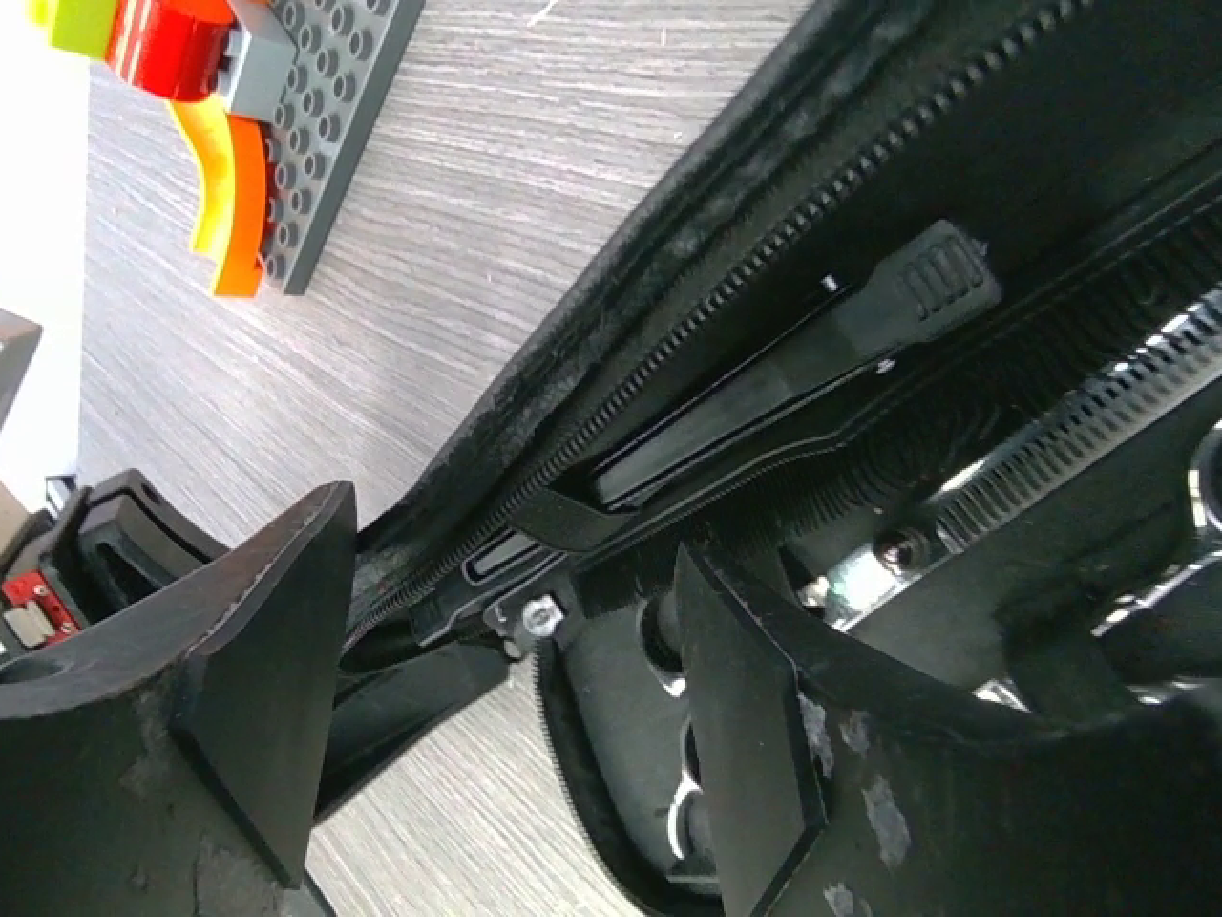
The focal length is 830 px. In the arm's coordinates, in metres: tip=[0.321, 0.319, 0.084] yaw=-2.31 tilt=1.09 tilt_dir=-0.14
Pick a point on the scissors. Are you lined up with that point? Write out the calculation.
Scissors: at (1219, 543)
Spot straight below the gripper: (524, 554)
Offset right in the image ≈ 0.090 m
Offset up in the image ≈ 0.006 m
Image right, in the arm's axes = (cos(yaw), sin(yaw)) = (cos(-2.31), sin(-2.31)) = (-0.674, -0.739)
Image up, in the arm's axes = (-sin(yaw), cos(yaw)) = (0.739, -0.674)
Move = offset right × image right + offset up × image up = 0.090 × (-0.674, -0.739) + 0.006 × (0.739, -0.674) = (-0.056, -0.071) m
Target = tip + move = (0.321, 0.319) + (-0.056, -0.071) = (0.265, 0.248) m
Length of the move = √((-0.056)² + (-0.071)²) = 0.090 m
Lined up (within 0.02 m)? 0.090 ≥ 0.02, so no
